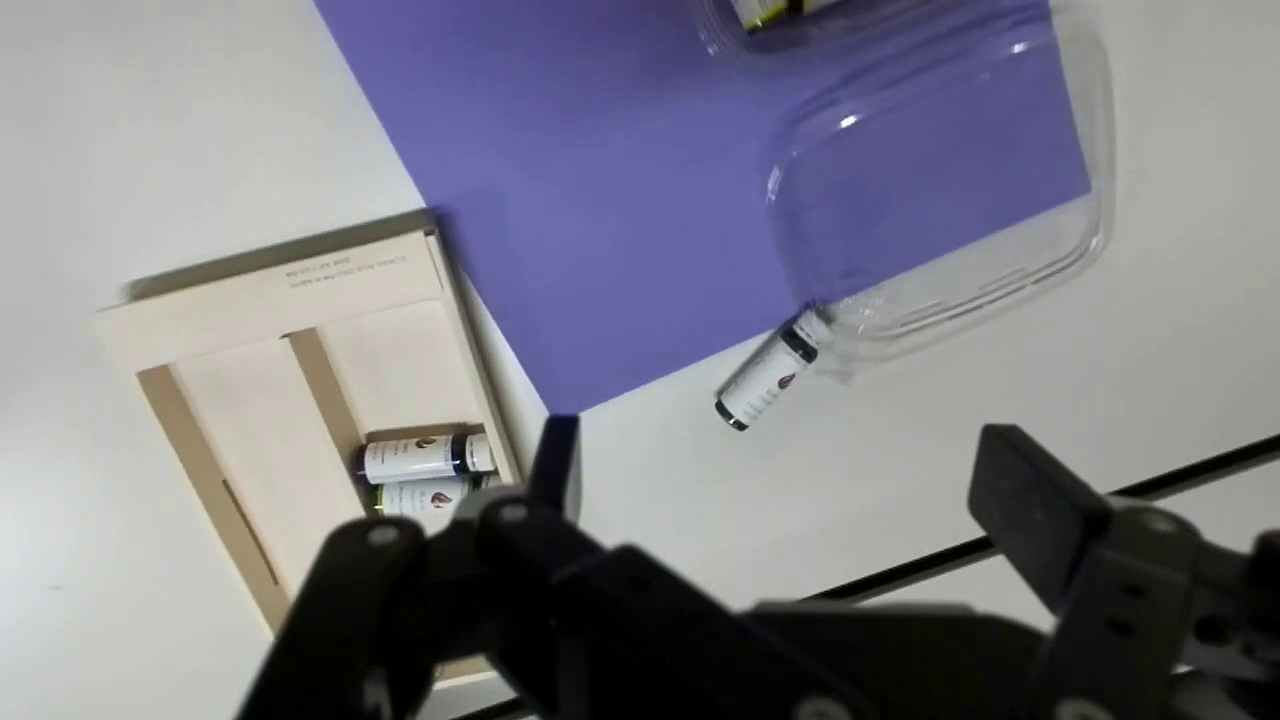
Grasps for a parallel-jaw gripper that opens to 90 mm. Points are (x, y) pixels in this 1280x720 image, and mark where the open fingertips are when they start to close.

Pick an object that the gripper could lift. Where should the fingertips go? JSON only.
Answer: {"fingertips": [[249, 432], [375, 405]]}

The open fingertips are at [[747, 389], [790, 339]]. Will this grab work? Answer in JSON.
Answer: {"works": false, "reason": "too_narrow"}

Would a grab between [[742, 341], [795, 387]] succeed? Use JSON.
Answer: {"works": true}

